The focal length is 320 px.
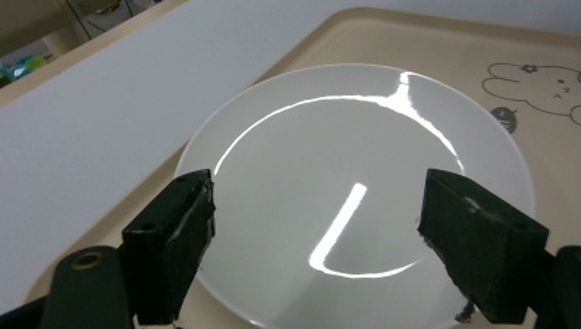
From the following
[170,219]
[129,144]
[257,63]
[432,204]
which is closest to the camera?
[170,219]

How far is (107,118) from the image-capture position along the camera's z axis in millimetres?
283

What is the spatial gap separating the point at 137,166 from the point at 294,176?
4.68 inches

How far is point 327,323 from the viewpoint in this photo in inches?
5.82

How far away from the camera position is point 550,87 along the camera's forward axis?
23.9cm

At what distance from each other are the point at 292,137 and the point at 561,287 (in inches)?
7.56

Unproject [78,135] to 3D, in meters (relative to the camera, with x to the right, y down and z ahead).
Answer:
(-0.180, -0.024, 0.270)

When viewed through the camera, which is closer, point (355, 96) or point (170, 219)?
point (170, 219)

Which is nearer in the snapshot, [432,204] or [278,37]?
[432,204]

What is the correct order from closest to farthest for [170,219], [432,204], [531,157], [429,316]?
[170,219]
[432,204]
[429,316]
[531,157]

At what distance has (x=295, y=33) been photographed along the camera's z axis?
1.153 feet

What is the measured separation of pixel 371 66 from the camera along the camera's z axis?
0.261 m

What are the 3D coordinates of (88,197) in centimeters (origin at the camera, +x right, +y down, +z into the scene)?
(-14.1, 2.3, 22.2)

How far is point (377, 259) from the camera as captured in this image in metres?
0.167

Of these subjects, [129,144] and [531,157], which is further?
[129,144]

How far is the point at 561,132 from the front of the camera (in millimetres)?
208

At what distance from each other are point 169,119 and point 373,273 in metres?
0.205

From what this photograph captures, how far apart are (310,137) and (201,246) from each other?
15.8 cm

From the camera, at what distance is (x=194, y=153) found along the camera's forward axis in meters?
0.231

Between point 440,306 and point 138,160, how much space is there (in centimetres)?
21.9

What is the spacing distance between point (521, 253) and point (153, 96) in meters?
0.304

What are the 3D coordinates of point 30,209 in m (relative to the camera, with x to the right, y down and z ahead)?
(-0.180, 0.031, 0.220)

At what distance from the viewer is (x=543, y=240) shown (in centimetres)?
6.6
